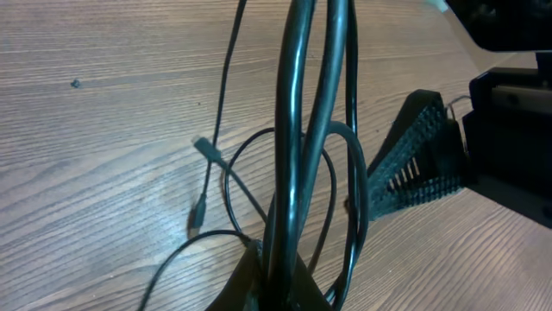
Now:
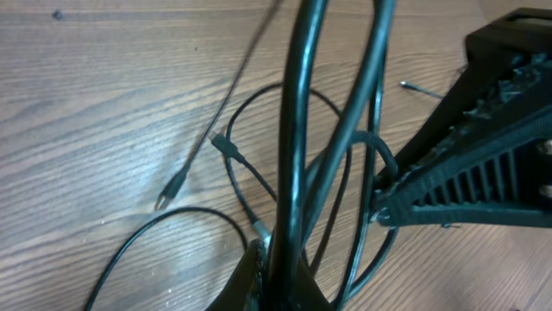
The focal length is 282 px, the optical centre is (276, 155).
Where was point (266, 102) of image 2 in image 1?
[266, 148]
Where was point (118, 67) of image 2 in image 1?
[128, 126]
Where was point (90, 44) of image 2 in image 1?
[103, 107]
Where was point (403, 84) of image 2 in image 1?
hidden
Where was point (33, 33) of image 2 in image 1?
[53, 101]
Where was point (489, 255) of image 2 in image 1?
[501, 289]
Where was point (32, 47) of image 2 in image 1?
[52, 113]
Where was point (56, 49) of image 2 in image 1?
[73, 114]
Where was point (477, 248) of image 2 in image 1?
[487, 282]
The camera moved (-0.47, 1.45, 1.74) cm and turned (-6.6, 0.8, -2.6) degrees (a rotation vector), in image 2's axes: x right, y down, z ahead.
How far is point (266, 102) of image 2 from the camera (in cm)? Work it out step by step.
Match in image 1: (266, 148)
Lens distortion: small
Corrected for the turn = (266, 148) rotated by (6.6, -0.8, 2.6) degrees = (263, 115)
Parallax in y = 115 - 102 = 13 px
Pixels from centre = 115 - 155 = -40 px
Depth = (focal length * move down - pixels from centre * move ahead) / parallax = (282 * 1.45 - (-40) * 1.74) / 13 = (408.9 - (-69.6)) / 13 = 478.5 / 13 = 36.8 cm
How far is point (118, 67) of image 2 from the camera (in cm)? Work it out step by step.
Match in image 1: (128, 126)
Lens distortion: small
Corrected for the turn = (128, 126) rotated by (6.6, -0.8, 2.6) degrees = (122, 85)
Parallax in y = 85 - 67 = 18 px
Pixels from centre = 85 - 155 = -70 px
Depth = (focal length * move down - pixels from centre * move ahead) / parallax = (282 * 1.45 - (-70) * 1.74) / 18 = (408.9 - (-121.8)) / 18 = 530.7 / 18 = 29.5 cm
